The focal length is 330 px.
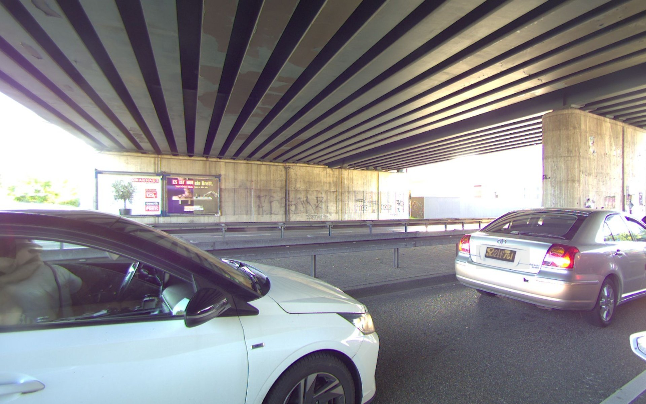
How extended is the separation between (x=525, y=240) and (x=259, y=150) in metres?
21.3

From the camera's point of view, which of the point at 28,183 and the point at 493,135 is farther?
the point at 28,183

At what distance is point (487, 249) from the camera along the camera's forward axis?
4.54 metres

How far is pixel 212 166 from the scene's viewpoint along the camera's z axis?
2457 centimetres

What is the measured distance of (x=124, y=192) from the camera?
21.7 meters

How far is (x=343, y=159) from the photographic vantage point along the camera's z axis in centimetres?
3122

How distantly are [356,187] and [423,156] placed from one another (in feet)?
21.9

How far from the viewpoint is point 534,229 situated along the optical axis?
14.2ft

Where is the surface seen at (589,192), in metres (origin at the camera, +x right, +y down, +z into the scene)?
(10.19, -0.43, 12.75)

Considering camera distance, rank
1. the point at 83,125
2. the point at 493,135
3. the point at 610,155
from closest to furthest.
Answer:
the point at 610,155, the point at 83,125, the point at 493,135

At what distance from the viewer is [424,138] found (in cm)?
2032

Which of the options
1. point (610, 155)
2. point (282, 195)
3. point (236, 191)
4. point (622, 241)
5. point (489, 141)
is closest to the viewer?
point (622, 241)

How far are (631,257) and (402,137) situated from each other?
18.5 m

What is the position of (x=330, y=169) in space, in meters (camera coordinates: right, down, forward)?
(0.44, -3.04, 29.86)

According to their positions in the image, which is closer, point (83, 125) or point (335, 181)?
point (83, 125)

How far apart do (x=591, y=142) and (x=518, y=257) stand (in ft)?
39.3

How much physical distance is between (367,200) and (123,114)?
72.6 ft

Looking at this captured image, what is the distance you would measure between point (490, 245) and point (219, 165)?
23065 millimetres

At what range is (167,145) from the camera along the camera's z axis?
23741mm

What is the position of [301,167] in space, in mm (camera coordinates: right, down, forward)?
(-2010, -3066, 28311)

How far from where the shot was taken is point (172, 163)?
23.2m

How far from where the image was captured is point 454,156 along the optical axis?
27656mm

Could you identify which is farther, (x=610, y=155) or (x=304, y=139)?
(x=304, y=139)
